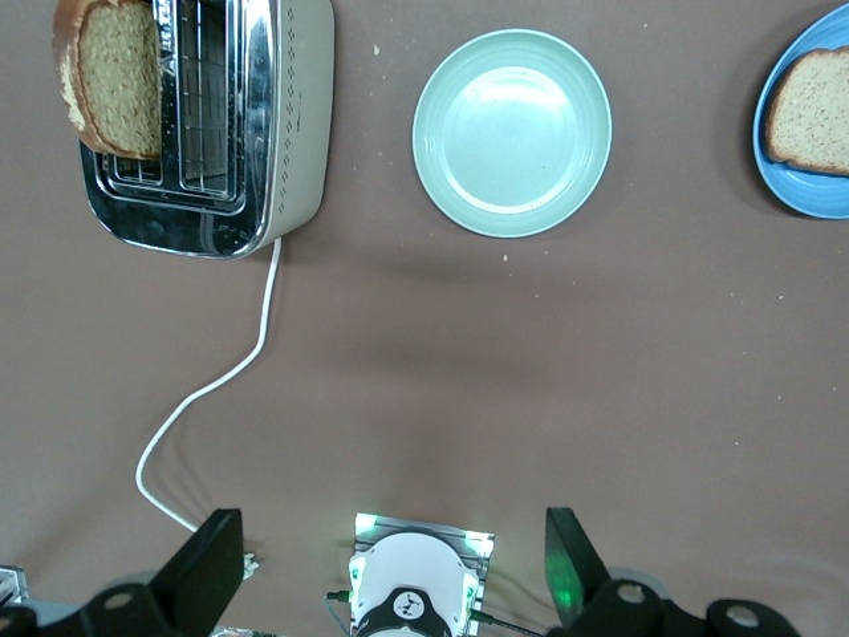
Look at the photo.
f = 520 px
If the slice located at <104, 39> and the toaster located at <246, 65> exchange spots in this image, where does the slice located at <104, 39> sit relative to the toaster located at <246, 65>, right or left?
right
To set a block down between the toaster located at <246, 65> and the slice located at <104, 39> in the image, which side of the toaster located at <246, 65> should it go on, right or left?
left
